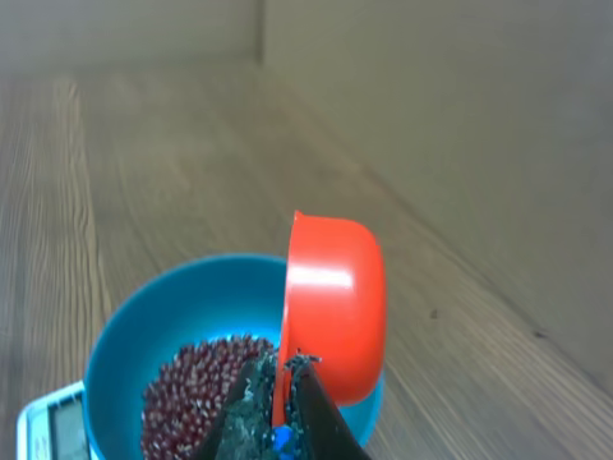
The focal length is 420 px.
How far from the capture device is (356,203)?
0.547 m

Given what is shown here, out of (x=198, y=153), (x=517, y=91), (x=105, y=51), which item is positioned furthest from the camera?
(x=105, y=51)

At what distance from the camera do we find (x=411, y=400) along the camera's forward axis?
0.341 meters

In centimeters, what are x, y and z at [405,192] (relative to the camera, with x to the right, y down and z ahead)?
(13.0, -5.0, 55.2)

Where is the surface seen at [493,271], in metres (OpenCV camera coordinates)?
(0.197, 0.044, 0.445)

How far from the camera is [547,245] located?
381 millimetres

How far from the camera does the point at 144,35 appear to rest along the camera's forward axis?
83.2 centimetres

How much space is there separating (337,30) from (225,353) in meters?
0.497

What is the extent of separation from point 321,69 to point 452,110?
29.9 centimetres

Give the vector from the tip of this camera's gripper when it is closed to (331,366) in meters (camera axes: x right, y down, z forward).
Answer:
(0.011, 0.003, 0.018)

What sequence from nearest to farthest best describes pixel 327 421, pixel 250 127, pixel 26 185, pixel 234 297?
pixel 327 421 < pixel 234 297 < pixel 26 185 < pixel 250 127

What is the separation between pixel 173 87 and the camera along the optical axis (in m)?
0.798

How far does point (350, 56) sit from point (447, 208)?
0.871ft

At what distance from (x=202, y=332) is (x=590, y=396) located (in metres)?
0.328

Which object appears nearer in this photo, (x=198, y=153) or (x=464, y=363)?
(x=464, y=363)

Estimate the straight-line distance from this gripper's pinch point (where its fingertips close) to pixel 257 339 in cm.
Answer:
23.2

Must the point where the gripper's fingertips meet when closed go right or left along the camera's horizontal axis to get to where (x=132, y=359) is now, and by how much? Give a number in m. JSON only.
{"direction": "left", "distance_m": 0.111}

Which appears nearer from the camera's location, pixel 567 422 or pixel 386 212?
pixel 567 422

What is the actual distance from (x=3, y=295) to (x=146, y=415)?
22.8 cm

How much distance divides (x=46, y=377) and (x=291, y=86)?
64.3 centimetres

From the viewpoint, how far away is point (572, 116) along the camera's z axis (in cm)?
33.5

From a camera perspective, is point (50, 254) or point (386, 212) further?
point (386, 212)

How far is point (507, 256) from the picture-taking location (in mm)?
424

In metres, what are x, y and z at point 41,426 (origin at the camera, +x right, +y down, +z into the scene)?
(-0.185, 0.137, 0.280)

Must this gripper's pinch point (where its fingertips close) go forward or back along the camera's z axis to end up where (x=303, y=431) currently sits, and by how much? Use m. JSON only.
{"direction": "back", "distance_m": 0.033}

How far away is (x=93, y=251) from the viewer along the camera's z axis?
17.22 inches

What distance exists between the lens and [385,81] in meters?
0.536
